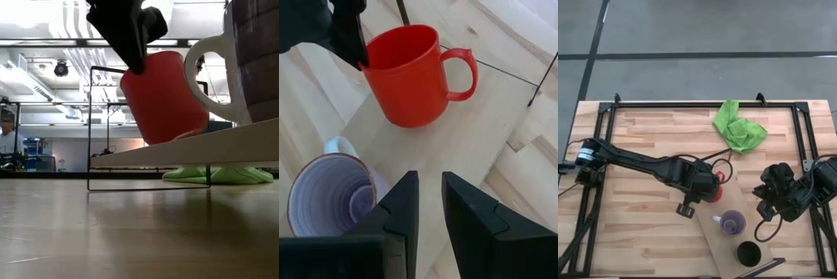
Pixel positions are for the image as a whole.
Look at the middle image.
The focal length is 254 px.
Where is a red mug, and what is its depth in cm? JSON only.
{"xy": [409, 73], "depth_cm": 23.7}
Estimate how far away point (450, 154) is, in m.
0.32
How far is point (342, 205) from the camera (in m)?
0.30
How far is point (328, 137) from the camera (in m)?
0.41
